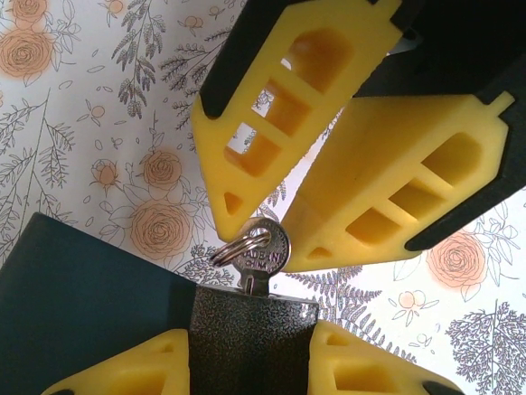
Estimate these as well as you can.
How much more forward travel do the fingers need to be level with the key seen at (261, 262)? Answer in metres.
0.008m
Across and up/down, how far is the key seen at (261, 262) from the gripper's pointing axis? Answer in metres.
right: 0.004m, up: 0.021m
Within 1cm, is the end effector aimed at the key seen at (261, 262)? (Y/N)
N
